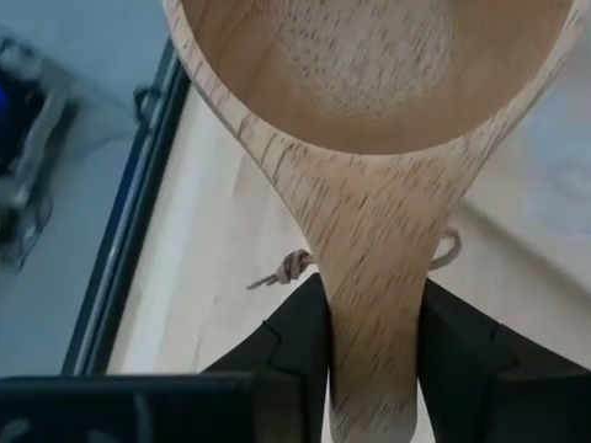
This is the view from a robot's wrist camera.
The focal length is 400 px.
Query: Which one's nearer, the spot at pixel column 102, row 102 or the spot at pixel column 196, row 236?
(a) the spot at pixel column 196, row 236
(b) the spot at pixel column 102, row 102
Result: (a) the spot at pixel column 196, row 236
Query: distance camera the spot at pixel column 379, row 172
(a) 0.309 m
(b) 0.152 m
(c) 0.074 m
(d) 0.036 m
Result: (c) 0.074 m
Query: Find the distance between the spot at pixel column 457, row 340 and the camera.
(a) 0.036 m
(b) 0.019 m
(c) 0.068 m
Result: (c) 0.068 m
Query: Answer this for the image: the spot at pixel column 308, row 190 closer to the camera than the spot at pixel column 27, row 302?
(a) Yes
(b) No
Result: (a) Yes
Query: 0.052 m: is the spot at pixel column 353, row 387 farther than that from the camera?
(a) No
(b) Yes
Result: (b) Yes
